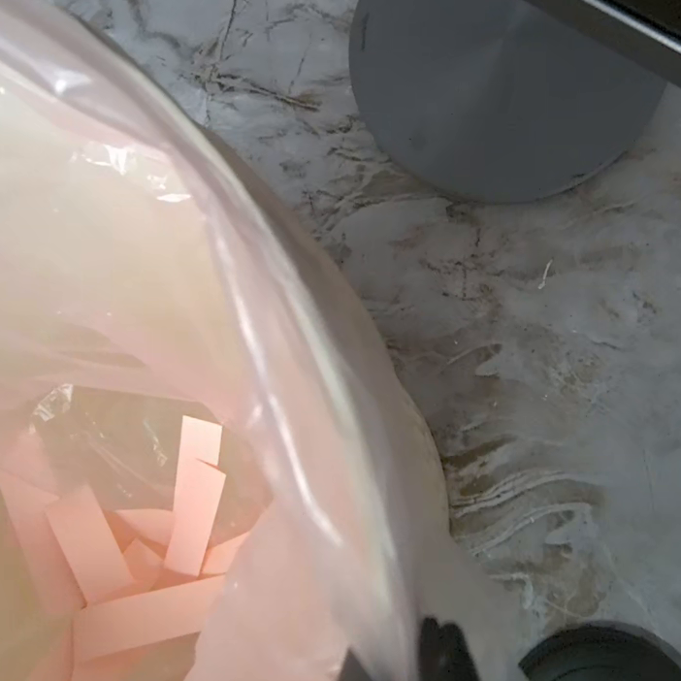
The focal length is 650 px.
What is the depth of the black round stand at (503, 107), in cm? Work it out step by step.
True span ≈ 18.4 cm
Endpoints: (353, 22), (605, 165)
Apparent span = √((605 − 353)² + (165 − 22)²) = 290 px
Distance from the camera = focal length × true span / apparent span = 650 × 18.4 / 290 = 41.2 cm
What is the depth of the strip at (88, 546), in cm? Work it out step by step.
True span ≈ 4.7 cm
Endpoints: (65, 496), (112, 596)
Apparent span = √((112 − 65)² + (596 − 496)²) = 110 px
Distance from the camera = focal length × true span / apparent span = 650 × 4.7 / 110 = 27.8 cm
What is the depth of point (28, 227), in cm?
15.6
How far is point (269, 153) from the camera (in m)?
0.428
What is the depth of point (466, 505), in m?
0.368
